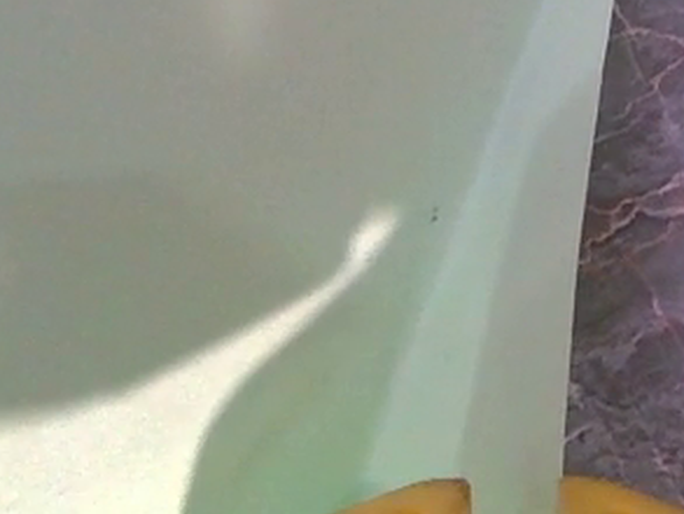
The surface at <440, 66> has a depth from the camera of 0.116 meters.
The z-distance from the camera to the surface at <402, 94> is 0.118 meters.
From the lens, the surface at <325, 80> is about 0.118 meters away.
